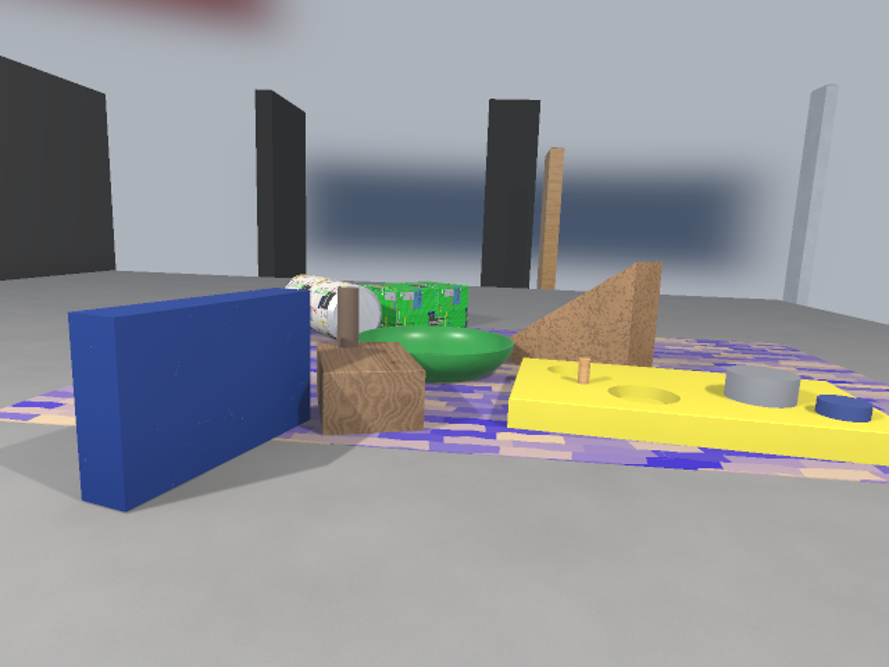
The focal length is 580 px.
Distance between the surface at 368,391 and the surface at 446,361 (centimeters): 9.6
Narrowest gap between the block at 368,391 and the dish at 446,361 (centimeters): 0.8
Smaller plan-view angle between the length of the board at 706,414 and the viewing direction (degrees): 79
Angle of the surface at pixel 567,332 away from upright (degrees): 0
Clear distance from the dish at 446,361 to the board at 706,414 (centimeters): 1.0
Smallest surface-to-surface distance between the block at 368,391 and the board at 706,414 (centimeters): 4.5
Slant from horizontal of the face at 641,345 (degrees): 90
